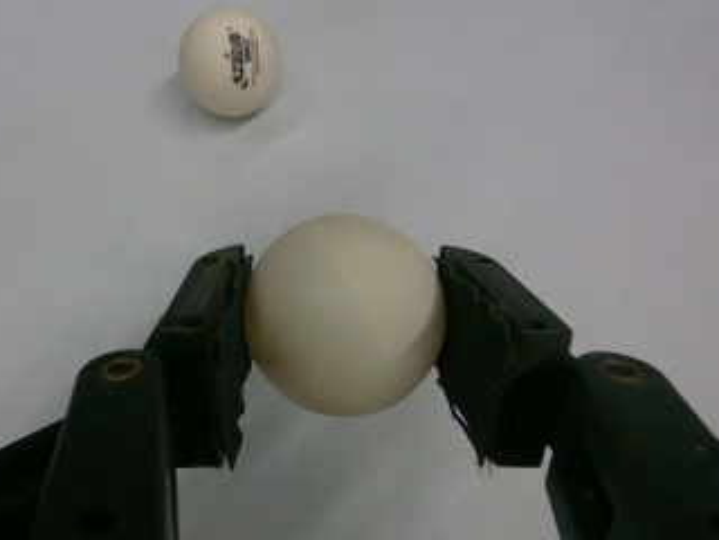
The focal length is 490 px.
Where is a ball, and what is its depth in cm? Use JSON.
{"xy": [344, 302], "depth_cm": 8.4}
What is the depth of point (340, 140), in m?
0.204
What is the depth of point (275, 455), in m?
0.153
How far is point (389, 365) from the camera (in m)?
0.085
